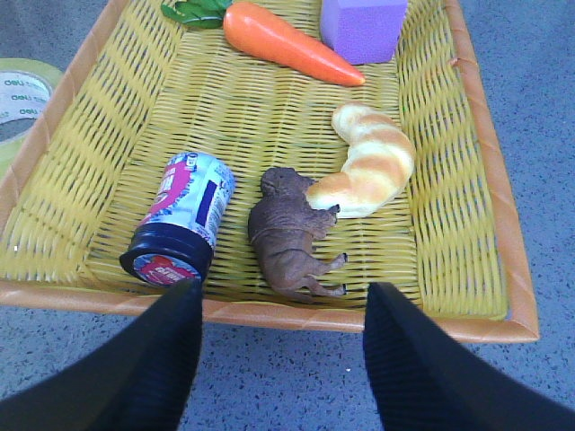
Of the small labelled bottle and the croissant-shaped bread, the one farther from the camera is the croissant-shaped bread.
In camera coordinates, the brown animal figurine has a depth of 279 mm.
Judging from the image, the small labelled bottle is about 88 mm long.
The estimated width of the small labelled bottle is 42 mm.
